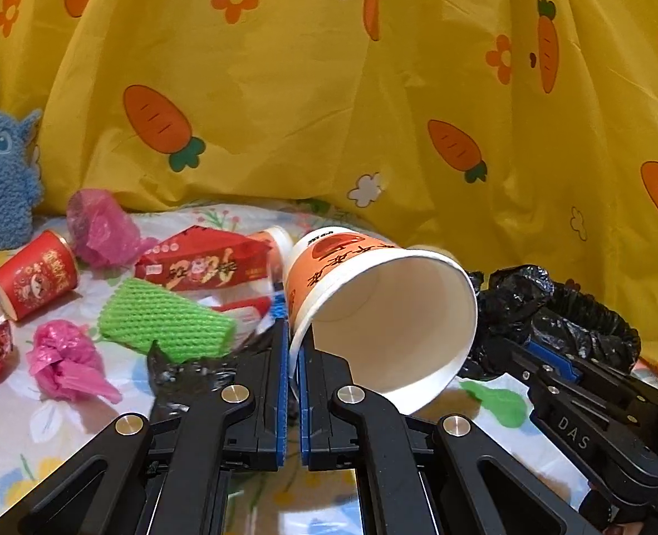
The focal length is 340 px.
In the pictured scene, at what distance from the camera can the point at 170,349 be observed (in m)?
0.251

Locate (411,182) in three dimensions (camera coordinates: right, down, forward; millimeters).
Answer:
(165, -165, 646)

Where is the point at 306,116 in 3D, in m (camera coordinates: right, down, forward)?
(-0.029, -0.214, 0.448)

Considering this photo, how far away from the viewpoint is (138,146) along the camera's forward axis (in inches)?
17.22

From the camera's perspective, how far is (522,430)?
27.1cm

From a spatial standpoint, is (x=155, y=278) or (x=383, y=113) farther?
(x=383, y=113)

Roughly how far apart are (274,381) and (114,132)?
481 millimetres

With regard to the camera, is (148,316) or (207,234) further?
(207,234)

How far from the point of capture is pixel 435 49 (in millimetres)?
497

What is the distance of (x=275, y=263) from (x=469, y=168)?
48.8cm

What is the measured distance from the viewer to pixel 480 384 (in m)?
0.327

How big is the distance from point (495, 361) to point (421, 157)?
1.793 ft

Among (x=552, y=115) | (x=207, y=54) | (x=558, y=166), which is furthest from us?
(x=558, y=166)

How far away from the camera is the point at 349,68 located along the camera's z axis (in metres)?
0.413

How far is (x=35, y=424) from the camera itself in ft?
0.499

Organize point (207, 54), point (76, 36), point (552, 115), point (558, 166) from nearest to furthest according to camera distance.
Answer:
point (76, 36), point (207, 54), point (552, 115), point (558, 166)

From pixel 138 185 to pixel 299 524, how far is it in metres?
0.467

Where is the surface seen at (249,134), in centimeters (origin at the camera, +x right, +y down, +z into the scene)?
(-11.6, -19.6, 46.3)

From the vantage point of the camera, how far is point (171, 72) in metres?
0.408

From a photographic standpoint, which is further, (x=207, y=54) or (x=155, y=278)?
(x=207, y=54)

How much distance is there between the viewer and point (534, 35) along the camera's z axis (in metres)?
0.423

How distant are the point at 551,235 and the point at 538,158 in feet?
0.503
